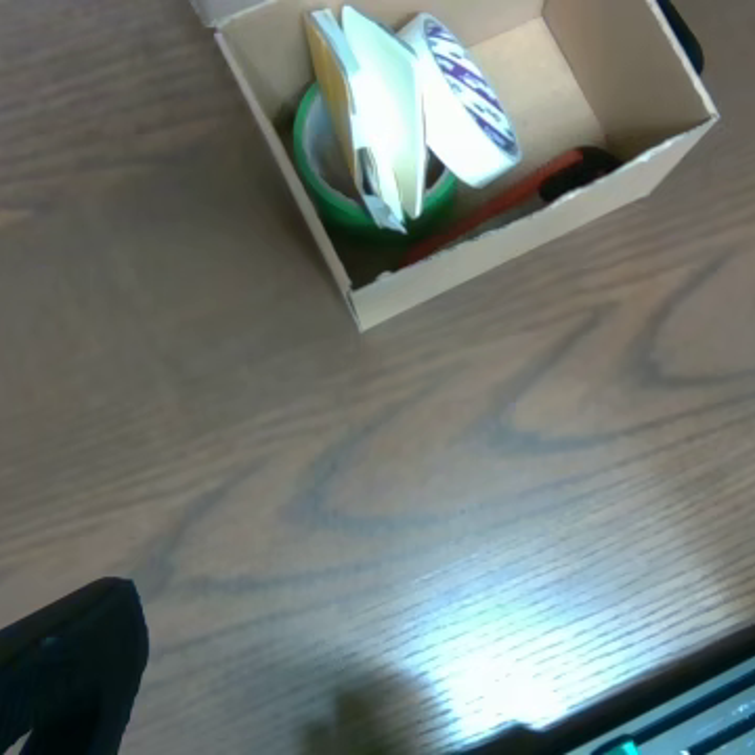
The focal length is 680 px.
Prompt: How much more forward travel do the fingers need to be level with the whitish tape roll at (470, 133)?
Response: around 277 mm

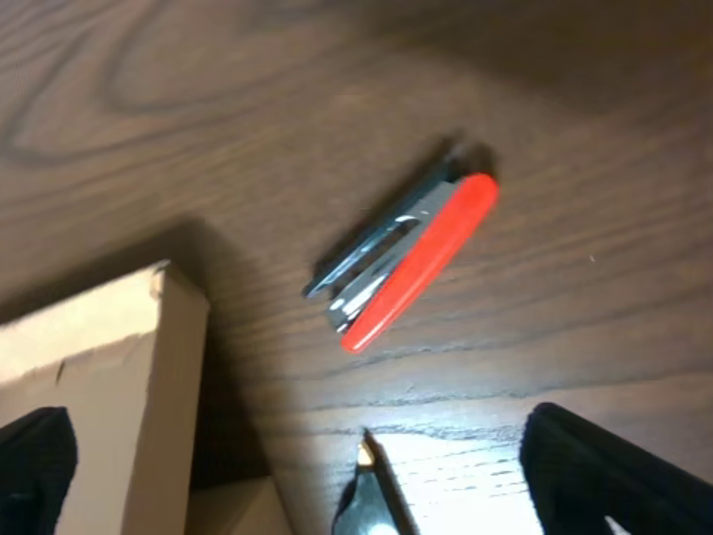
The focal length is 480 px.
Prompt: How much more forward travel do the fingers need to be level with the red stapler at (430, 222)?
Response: around 132 mm

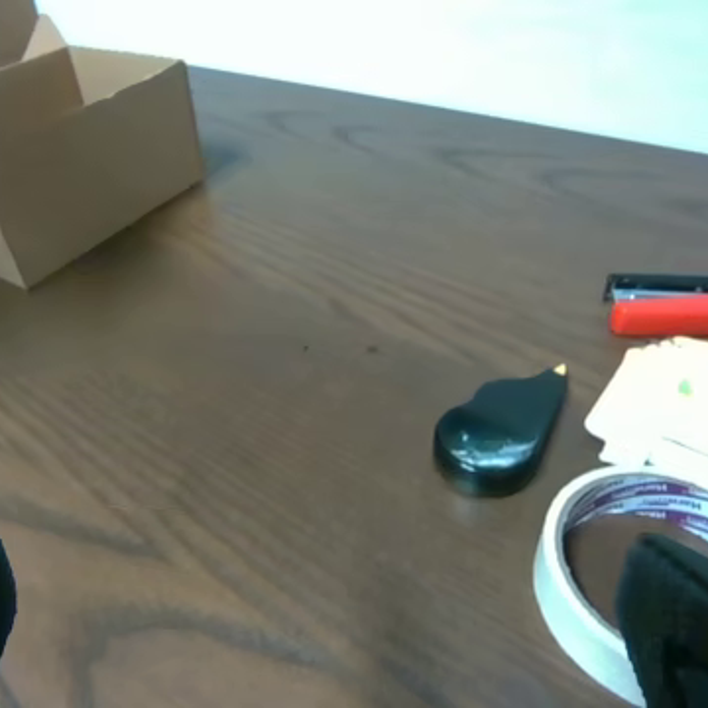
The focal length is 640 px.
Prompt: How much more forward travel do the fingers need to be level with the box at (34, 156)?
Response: around 344 mm

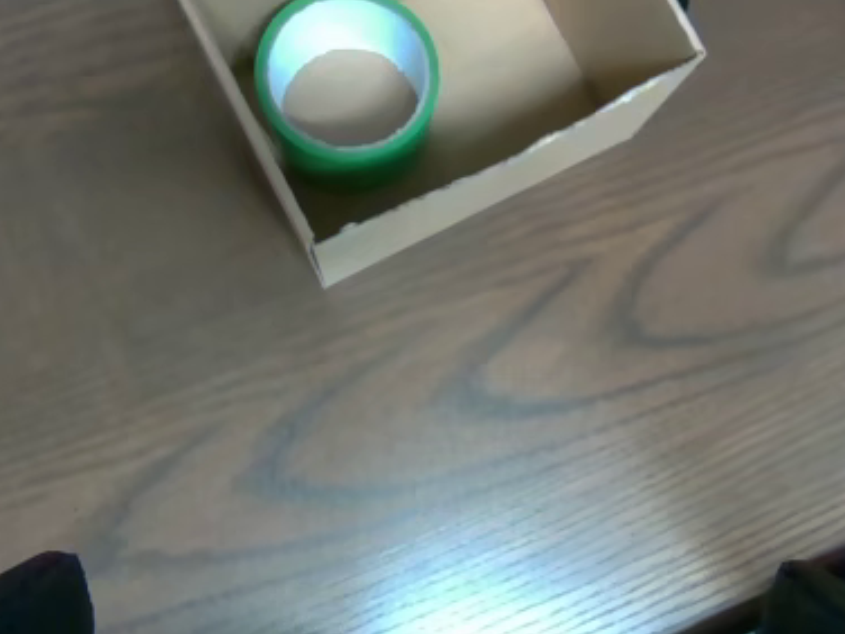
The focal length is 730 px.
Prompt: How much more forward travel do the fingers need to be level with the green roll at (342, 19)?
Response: around 339 mm

